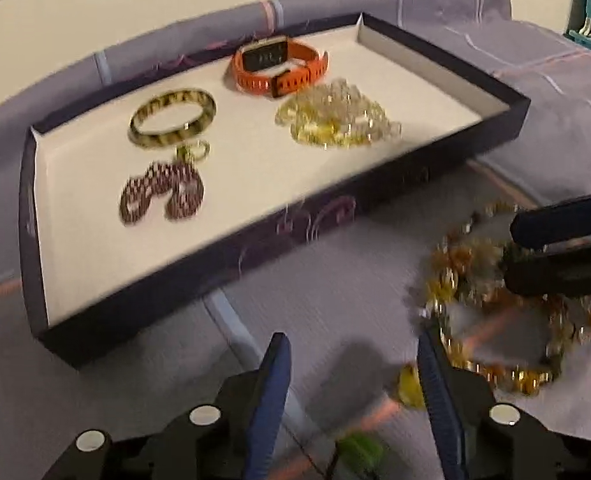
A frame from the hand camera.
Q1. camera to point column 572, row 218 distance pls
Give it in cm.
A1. About 13.9 cm

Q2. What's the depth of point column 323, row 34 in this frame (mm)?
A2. About 311 mm

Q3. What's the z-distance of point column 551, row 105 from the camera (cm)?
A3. About 26.0 cm

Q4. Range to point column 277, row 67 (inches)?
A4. About 11.8 in

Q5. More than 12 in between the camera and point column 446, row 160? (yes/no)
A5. No

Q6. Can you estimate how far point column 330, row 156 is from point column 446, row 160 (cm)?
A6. About 6.6 cm

